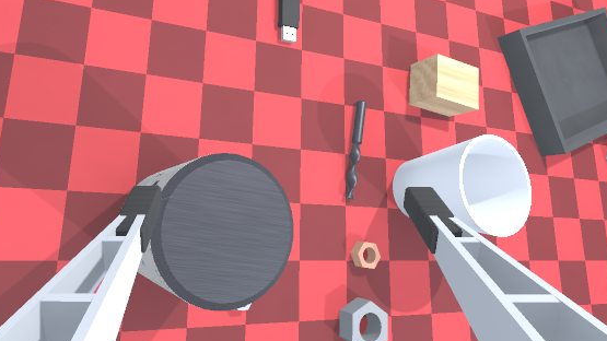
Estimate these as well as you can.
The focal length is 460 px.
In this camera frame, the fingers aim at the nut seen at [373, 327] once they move down.
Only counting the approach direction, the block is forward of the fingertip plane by 27.0 centimetres.
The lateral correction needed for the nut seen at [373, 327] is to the right.
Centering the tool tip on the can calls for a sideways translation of 2.5 centimetres to the left.
